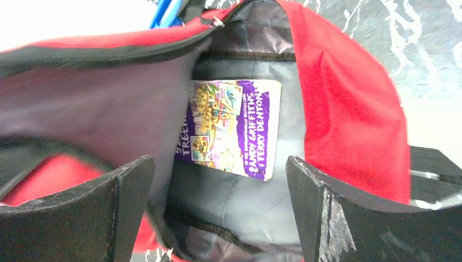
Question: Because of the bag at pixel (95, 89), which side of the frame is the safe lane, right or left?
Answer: right

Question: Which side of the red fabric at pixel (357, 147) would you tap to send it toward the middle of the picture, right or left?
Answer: right

